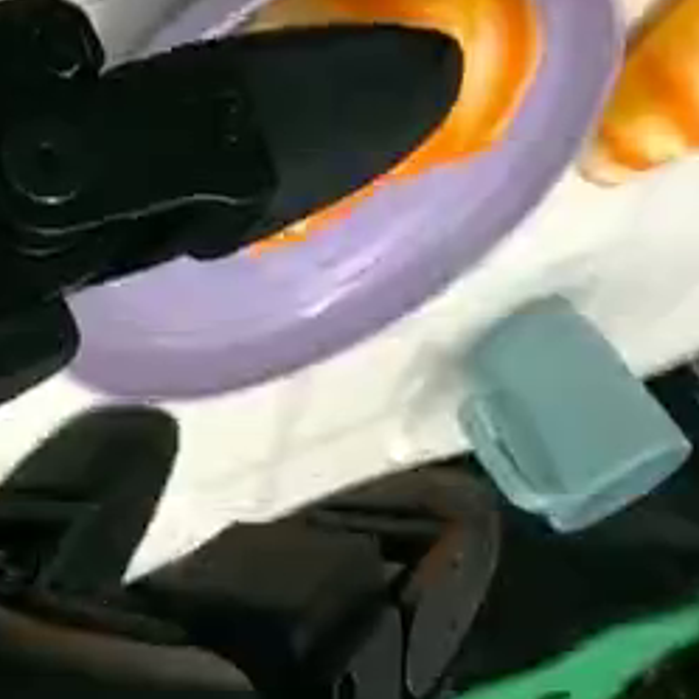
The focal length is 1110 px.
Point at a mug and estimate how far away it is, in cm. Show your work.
Location: (574, 442)
Endpoints: (485, 331), (625, 504)
Size in pixels = √((625 − 485)² + (504 − 331)²) = 223 px
Actual size ≈ 11.4 cm
Depth = focal length × actual size ÷ size in pixels = 1110 × 11.4 ÷ 223 = 56.7 cm
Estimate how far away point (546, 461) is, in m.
0.523
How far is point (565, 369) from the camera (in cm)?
52.9
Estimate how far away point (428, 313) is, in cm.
48.9
